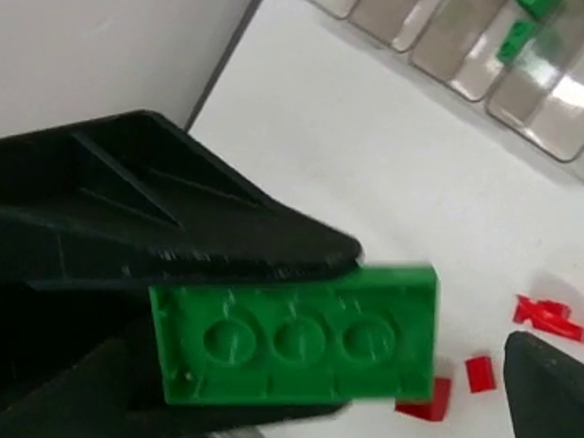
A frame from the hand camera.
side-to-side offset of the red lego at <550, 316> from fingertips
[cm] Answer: 13.9 centimetres right.
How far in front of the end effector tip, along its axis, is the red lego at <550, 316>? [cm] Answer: 15.6 centimetres.
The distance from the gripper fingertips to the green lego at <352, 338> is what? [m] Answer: 0.009 metres.
